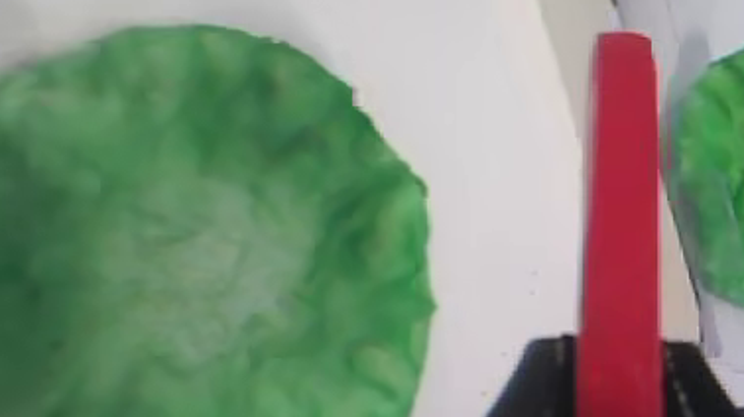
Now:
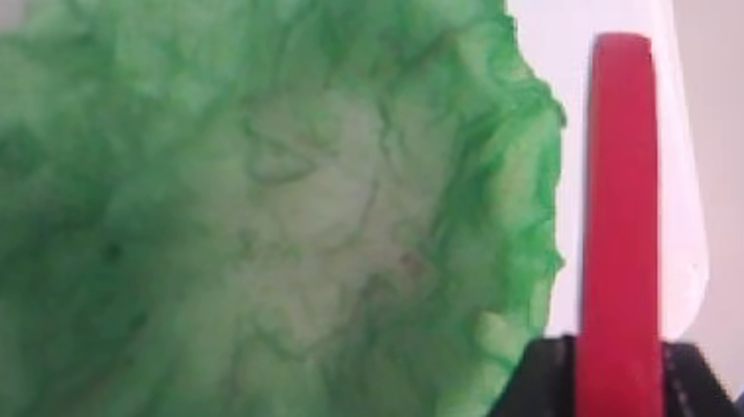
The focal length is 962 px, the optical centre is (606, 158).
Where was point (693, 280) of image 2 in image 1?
hidden
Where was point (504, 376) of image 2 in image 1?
[385, 399]
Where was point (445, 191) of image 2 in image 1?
[316, 250]
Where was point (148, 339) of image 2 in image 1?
[61, 357]
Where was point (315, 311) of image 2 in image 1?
[201, 341]
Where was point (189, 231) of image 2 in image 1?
[92, 280]
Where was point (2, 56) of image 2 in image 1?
out of view
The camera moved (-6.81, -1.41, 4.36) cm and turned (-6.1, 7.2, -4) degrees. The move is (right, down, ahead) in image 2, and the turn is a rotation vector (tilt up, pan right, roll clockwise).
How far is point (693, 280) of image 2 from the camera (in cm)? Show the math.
Match in image 1: hidden, so can't triangulate
Estimated depth ≈ 29.1 cm
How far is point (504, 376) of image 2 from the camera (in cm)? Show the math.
Match in image 1: (385, 399)
Lens distortion: small
Corrected for the turn = (385, 399) rotated by (6.1, -7.2, 4) degrees = (246, 279)
Parallax in x = 246 - 504 = -258 px
Pixels from centre = 246 - 606 = -360 px
Depth = (focal length × move right - pixels from centre × move ahead) / parallax = (962 × (-6.81) - (-360) × 4.36) / (-258) = (-6551.22 - (-1569.6)) / (-258) = -4981.62 / (-258) = 19.3 cm
